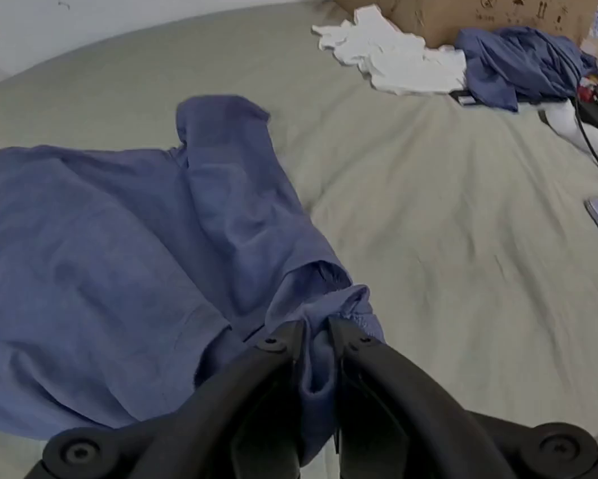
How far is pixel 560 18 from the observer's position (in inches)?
16.54

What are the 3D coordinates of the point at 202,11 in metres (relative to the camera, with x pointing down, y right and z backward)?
(-0.715, -0.328, -0.823)

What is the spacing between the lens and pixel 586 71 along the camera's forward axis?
389 mm

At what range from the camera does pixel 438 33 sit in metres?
0.45

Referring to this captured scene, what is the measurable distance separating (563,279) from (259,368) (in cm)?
29.4

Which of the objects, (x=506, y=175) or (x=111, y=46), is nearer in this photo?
(x=506, y=175)

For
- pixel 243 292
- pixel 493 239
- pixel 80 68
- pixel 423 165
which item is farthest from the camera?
pixel 80 68

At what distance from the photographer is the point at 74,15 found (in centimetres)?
71.2

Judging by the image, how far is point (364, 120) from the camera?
38.6cm

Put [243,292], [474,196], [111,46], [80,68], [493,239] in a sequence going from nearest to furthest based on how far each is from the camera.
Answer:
[243,292], [493,239], [474,196], [80,68], [111,46]

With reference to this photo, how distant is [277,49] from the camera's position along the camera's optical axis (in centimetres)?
55.7

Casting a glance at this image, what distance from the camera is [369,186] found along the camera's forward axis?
1.034ft

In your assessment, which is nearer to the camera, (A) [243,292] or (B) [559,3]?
(A) [243,292]

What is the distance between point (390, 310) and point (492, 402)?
0.11 metres

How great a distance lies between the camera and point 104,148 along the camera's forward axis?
38.9cm

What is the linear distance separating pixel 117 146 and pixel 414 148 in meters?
0.40

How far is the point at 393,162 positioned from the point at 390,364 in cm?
29.0

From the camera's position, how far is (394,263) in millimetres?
261

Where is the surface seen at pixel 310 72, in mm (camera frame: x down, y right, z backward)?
(-277, 16, -484)

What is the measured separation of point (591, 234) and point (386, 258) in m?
0.24

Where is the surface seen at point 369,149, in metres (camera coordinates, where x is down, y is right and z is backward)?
(-0.101, 0.080, -0.349)

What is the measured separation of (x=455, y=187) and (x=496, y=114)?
0.19 meters
